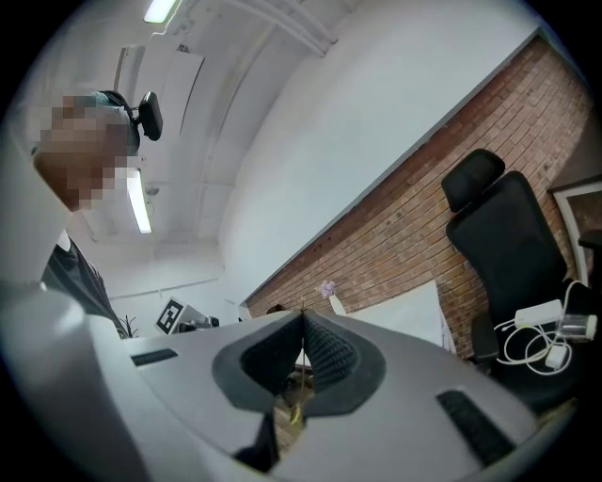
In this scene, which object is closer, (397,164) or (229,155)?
(397,164)

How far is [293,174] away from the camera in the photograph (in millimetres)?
1221

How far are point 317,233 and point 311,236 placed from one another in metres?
0.054

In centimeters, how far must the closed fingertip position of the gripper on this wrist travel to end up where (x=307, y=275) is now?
134.5

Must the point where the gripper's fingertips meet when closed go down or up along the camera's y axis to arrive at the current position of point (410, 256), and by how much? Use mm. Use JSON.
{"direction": "down", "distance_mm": 48}

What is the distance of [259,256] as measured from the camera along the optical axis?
1.782 meters

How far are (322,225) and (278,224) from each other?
541 mm

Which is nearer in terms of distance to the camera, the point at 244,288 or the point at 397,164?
the point at 397,164

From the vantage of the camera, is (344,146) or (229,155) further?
(229,155)

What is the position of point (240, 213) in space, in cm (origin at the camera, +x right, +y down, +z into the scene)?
(-97.2, -42.7, 210.6)

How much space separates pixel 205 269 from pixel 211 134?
2.624 m

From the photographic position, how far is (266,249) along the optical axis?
163.9cm

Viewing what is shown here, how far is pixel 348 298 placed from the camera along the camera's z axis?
3.604 feet

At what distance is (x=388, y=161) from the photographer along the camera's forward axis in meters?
0.686

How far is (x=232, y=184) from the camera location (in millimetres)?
2244

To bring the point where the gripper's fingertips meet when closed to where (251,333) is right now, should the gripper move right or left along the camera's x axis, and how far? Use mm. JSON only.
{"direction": "left", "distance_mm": 21}

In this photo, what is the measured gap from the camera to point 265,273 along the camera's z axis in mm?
1706

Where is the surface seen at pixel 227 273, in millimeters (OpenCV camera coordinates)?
(-1682, 741, 2927)

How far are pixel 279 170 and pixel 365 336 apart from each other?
152.1 centimetres

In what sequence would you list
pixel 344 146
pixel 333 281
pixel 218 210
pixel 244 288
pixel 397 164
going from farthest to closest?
pixel 218 210 → pixel 244 288 → pixel 333 281 → pixel 344 146 → pixel 397 164

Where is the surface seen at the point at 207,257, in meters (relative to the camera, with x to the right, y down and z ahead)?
(-2.203, 0.396, 2.934)

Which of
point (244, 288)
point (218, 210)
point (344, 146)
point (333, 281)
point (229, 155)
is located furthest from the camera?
point (218, 210)

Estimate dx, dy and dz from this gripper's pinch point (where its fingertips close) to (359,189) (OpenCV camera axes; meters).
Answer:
(0.368, -0.372, 0.722)

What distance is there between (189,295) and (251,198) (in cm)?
233.6

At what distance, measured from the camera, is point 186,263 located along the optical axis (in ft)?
8.488

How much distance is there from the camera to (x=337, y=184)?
36.82 inches

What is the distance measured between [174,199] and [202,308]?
209.4 centimetres
